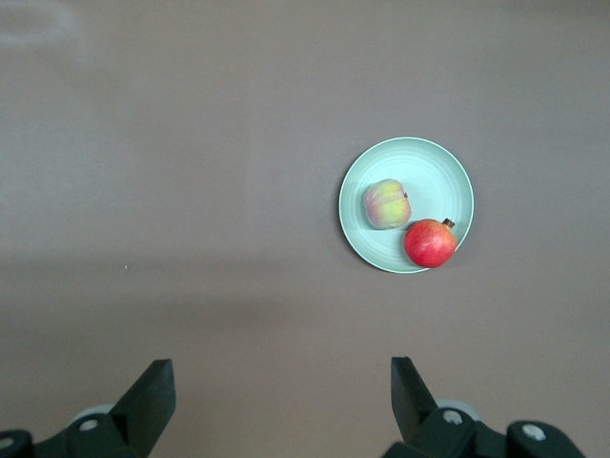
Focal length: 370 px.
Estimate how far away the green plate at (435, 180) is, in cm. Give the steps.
Actual span ≈ 22.9 cm
Edges: (350, 244), (460, 163)
Span in the image = √((460 - 350)² + (244 - 163)²) = 137 px
Distance = focal length × actual span / span in the image = 370 × 22.9 / 137 = 61.8 cm
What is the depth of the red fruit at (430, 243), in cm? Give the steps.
Actual span ≈ 8.0 cm
Edges: (404, 243), (457, 243)
Span in the image = 457 - 404 = 53 px
Distance = focal length × actual span / span in the image = 370 × 8.0 / 53 = 55.8 cm
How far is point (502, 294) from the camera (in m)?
0.644
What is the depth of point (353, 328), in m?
0.645
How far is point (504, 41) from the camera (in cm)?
62.1
